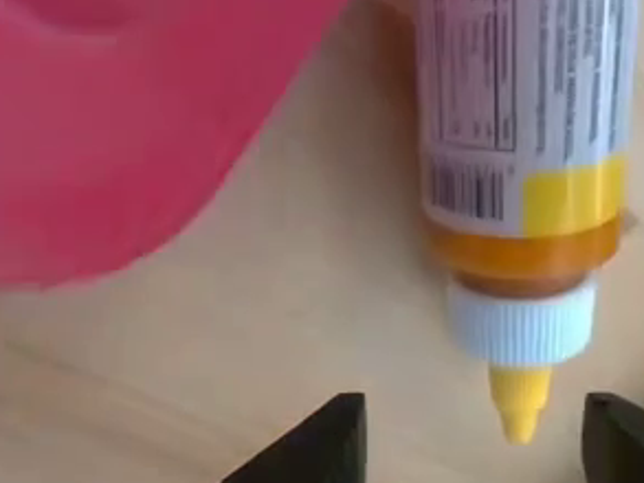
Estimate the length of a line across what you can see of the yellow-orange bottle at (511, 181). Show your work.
Actual span ≈ 3.6 cm
Edges: (420, 181), (625, 181)
Apparent span = 625 − 420 = 205 px
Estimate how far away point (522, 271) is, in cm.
12.7
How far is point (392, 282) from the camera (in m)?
0.147
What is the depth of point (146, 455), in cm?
14.9
